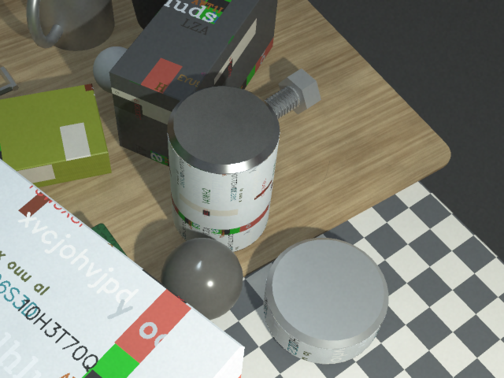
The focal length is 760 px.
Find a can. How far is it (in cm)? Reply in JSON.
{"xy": [324, 300], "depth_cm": 51.1}
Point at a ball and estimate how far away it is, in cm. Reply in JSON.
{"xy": [204, 276], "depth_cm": 49.2}
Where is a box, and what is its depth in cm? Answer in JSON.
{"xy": [186, 64], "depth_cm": 55.1}
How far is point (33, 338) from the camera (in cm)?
20.9
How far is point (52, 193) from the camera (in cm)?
58.7
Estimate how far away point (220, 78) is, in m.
0.580
